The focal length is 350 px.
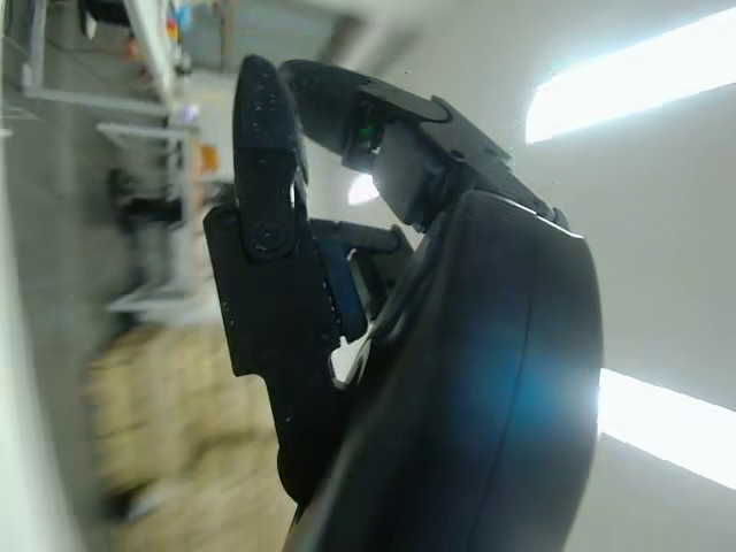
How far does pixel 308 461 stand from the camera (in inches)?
2.71

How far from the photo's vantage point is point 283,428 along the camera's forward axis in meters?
0.069

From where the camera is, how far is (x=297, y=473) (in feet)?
0.224

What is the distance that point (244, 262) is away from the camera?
75mm

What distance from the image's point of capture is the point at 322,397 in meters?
0.071

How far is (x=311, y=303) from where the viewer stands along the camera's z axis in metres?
0.075
